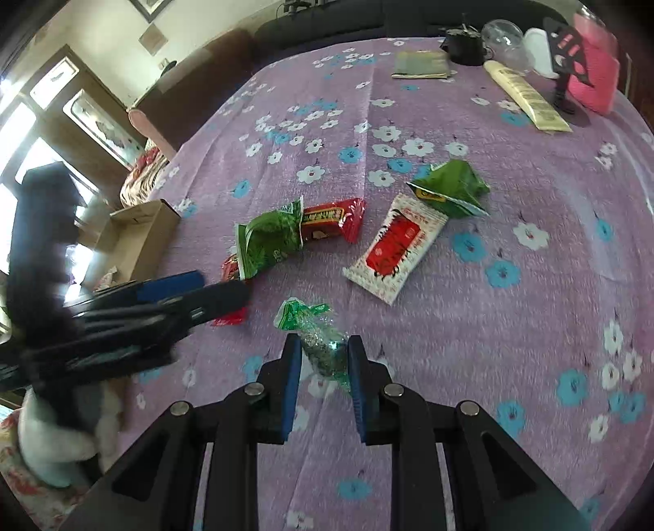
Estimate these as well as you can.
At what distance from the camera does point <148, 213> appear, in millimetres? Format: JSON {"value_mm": 284}
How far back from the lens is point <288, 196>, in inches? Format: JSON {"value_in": 8.5}
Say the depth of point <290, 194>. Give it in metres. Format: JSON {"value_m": 0.216}
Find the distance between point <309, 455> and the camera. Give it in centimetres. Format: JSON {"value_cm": 12.4}
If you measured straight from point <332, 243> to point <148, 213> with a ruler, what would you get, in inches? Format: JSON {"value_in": 11.1}
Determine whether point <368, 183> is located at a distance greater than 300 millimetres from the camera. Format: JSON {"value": false}
